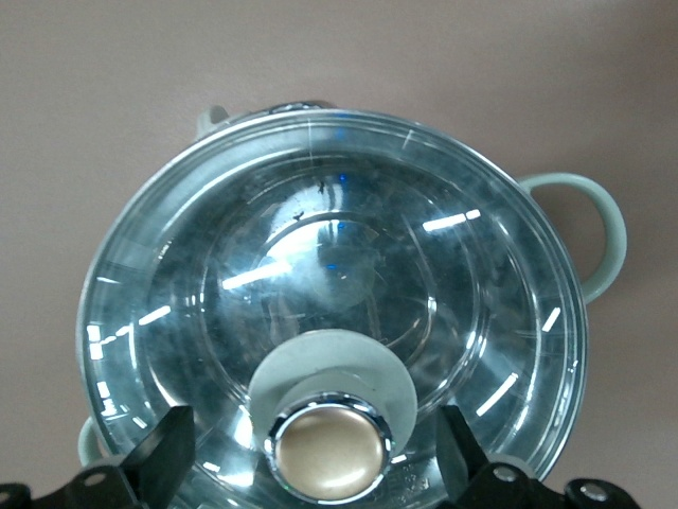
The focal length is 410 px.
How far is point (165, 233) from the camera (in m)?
0.181
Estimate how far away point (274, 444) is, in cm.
13.5
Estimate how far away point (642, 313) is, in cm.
33.0
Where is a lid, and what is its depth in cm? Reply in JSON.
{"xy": [298, 223], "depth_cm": 18.5}
